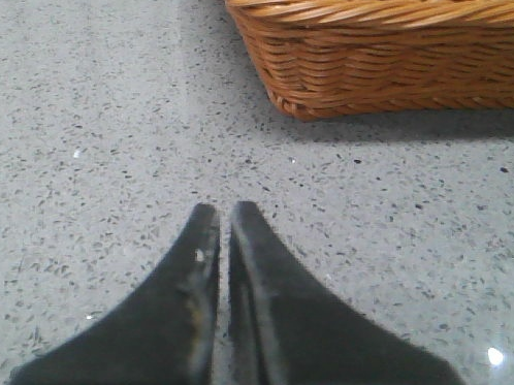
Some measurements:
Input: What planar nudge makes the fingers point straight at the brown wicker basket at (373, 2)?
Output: right 51 millimeters; up 48 millimeters
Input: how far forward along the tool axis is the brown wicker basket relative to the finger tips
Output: ~75 millimeters
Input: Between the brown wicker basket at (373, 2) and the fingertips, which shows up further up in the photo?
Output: the brown wicker basket at (373, 2)
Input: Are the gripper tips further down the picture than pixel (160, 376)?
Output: no
